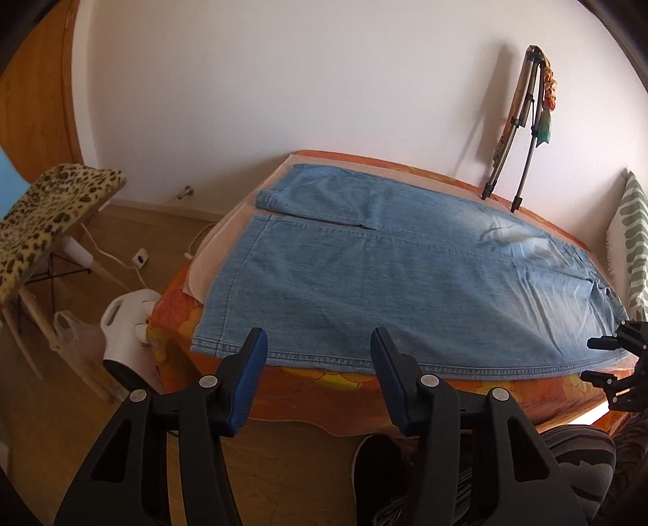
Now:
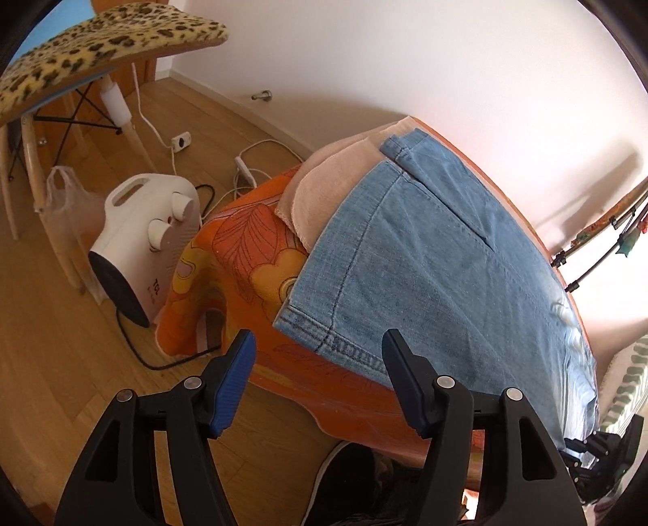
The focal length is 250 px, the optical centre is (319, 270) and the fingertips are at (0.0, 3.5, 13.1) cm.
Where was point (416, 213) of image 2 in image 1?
[283, 242]
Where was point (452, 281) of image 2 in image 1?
[317, 277]
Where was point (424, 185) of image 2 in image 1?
[292, 216]
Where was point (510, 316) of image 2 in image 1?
[401, 274]
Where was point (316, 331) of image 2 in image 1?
[210, 344]
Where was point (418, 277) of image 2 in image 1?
[272, 289]
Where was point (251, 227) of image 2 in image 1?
[173, 304]
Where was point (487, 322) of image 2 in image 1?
[364, 291]
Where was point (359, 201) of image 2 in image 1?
[233, 258]
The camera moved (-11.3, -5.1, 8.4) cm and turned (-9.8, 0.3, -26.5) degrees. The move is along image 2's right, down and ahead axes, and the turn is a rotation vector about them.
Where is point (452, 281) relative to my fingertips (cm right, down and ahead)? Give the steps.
In image 1: (317, 277)
Lens distortion: too large to triangulate
Depth by eye: about 19.9 cm
Right of the camera: about 11.8 cm
Down from the camera: about 1.0 cm
Offset = (right, down, depth) - fingertips = (11.8, 1.0, 19.9) - (0.0, 3.5, 13.1) = (11.8, -2.5, 6.8) cm
Is that point where the fingertips would close? no
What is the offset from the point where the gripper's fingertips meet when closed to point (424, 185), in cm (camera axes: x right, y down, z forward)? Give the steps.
In image 1: (292, 216)
Lens distortion: too large to triangulate
Depth by eye: about 27.3 cm
Right of the camera: about 12.8 cm
Down from the camera: about -10.3 cm
Offset = (right, down, depth) - fingertips = (12.8, -10.3, 27.3) - (0.0, 3.5, 13.1) = (12.8, -13.8, 14.2) cm
Is that point where the fingertips would close? no
